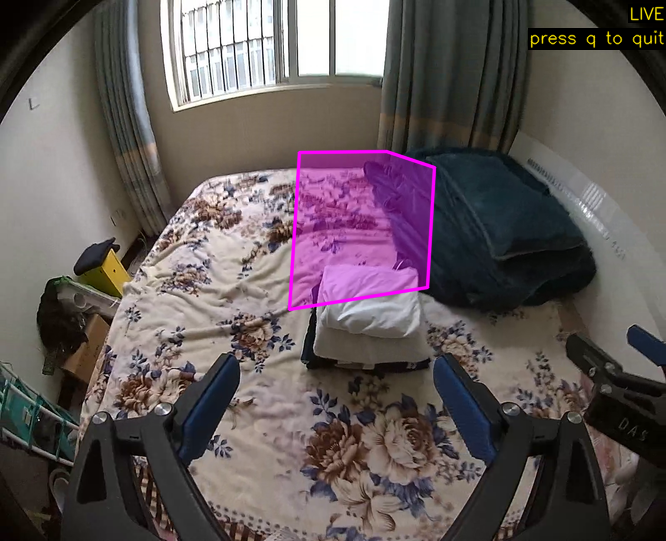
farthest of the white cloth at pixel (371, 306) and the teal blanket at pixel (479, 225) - the teal blanket
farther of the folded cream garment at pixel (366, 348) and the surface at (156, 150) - the surface at (156, 150)
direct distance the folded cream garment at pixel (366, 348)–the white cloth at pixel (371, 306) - 3.8 inches
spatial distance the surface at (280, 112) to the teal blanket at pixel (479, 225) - 49.7 inches
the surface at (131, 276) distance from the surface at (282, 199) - 49.4 inches
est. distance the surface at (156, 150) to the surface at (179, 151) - 6.8 inches
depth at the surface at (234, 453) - 18.0 inches
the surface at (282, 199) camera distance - 45.7 inches
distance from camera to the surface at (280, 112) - 49.3 inches
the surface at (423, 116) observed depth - 48.1 inches
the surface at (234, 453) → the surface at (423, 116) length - 69.1 inches
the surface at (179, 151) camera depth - 52.5 inches
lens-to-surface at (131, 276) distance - 53.9 inches
